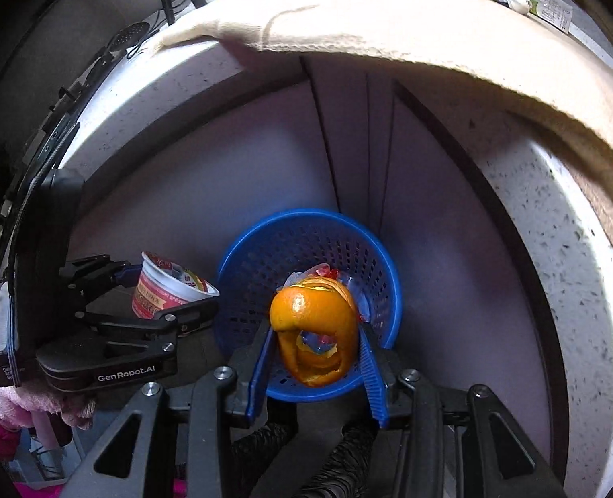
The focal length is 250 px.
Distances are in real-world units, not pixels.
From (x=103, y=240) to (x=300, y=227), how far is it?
0.264 m

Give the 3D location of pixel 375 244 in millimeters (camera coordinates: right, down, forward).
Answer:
(80, -5, 283)

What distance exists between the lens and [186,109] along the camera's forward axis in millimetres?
141

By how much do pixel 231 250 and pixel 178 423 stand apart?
0.901 ft

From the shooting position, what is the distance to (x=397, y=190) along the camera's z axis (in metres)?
0.244

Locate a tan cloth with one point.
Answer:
(392, 27)

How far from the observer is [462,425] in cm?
5.5

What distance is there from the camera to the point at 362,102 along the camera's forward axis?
0.201 metres

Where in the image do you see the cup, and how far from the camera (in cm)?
(167, 289), 15.0 cm

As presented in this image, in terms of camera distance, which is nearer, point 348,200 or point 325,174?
point 325,174

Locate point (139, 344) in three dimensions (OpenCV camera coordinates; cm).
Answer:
(-8.5, 4.6, 9.7)

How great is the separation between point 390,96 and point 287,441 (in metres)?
0.941

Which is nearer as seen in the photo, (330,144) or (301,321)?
(301,321)

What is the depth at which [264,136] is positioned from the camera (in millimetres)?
207

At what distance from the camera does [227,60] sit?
11.6 cm

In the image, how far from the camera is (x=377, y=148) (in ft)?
0.805

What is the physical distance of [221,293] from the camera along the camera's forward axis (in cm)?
33.4

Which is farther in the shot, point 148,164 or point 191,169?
point 191,169

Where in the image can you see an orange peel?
[315, 337]

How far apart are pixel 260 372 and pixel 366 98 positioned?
23.2 centimetres
